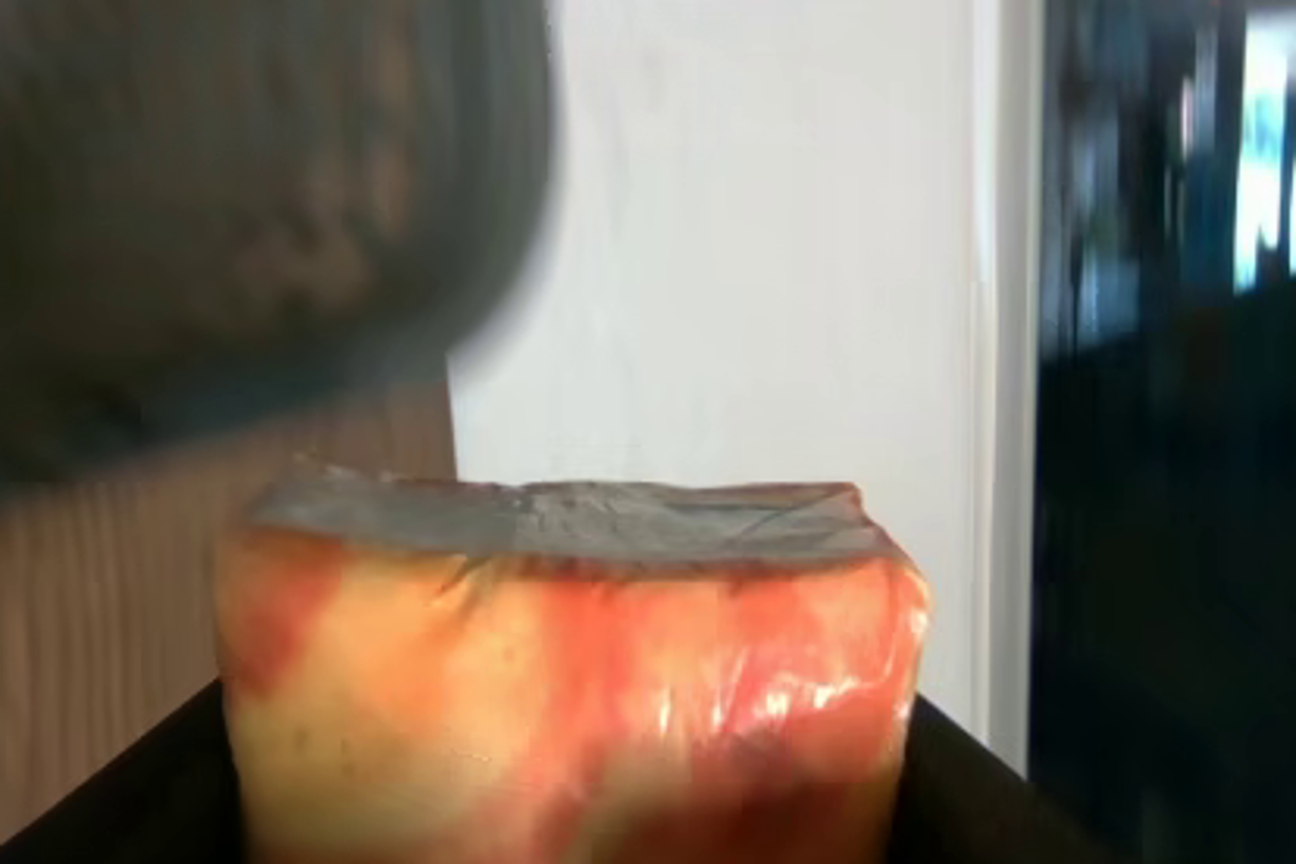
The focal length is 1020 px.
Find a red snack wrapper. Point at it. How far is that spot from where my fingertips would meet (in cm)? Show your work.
Where the fingertips would meet: at (537, 706), depth ≈ 9.5 cm
Red snack wrapper: at (574, 677), depth ≈ 6.9 cm
Forward = object depth − fingertip depth = 6.9 − 9.5 = -2.6 cm
Right of the fingertips ≈ 0.3 cm
Down from the fingertips ≈ -1.1 cm
Distance = √(forward² + right² + down²) = √((-2.6)² + 0.3² + (-1.1)²) = 2.8 cm
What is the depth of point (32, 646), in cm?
46.1
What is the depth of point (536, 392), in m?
0.688
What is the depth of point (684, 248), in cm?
61.2
